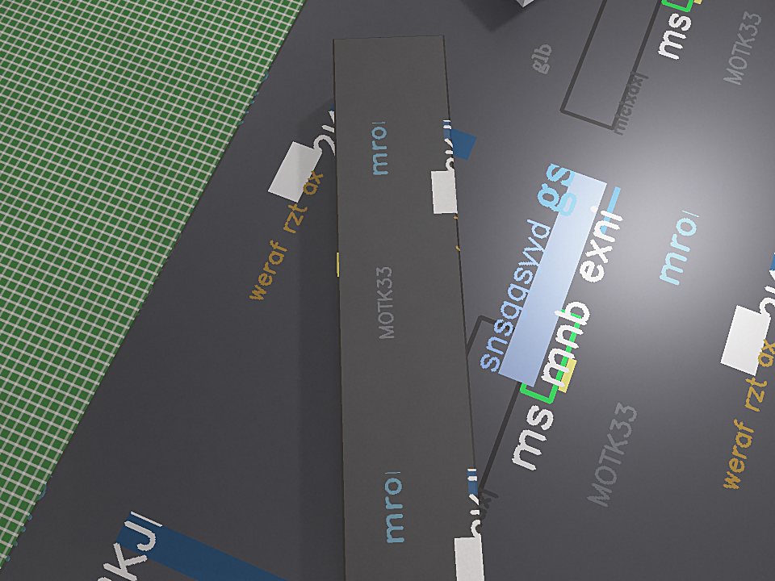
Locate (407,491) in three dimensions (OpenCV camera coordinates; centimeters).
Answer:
(0.7, 6.8, 28.0)

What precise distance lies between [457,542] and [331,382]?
0.290 feet

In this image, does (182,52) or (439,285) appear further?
(182,52)

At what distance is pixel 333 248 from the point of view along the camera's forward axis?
35.3 cm

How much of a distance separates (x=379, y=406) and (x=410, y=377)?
15mm

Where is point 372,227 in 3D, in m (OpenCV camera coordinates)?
(-0.006, -0.023, 0.312)

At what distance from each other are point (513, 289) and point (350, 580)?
0.138 metres

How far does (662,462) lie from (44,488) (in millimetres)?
240

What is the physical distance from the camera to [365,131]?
326 mm

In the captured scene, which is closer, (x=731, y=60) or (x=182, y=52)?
(x=731, y=60)

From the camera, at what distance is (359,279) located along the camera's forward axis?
30.5 cm

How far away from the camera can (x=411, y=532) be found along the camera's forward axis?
276 millimetres

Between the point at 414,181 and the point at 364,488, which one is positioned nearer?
the point at 364,488

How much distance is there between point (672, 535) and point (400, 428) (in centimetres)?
11.6

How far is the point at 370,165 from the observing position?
0.321 m

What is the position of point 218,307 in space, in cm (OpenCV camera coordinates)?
(-7.0, 0.7, 34.5)

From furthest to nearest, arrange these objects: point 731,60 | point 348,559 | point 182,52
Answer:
1. point 182,52
2. point 731,60
3. point 348,559

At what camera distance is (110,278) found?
3.837 feet

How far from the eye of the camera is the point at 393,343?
0.975 feet

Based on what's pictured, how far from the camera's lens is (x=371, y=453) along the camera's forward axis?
28.4 cm

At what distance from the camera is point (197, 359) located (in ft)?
1.108

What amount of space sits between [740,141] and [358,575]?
251mm

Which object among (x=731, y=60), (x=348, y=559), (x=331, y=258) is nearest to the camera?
(x=348, y=559)
